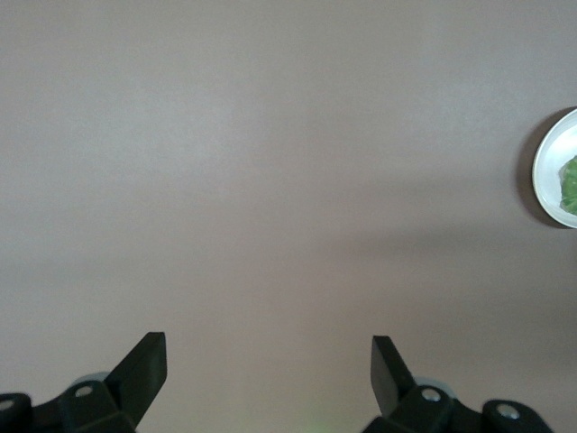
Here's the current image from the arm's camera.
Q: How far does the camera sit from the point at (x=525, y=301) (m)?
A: 0.605 meters.
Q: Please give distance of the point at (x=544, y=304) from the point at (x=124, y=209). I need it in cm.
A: 74.5 centimeters.
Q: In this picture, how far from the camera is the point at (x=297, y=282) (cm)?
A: 60.8 centimeters.
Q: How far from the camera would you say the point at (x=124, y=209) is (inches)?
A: 23.2 inches.
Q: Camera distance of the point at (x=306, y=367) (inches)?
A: 25.0 inches.
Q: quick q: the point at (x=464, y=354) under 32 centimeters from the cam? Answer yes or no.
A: No.
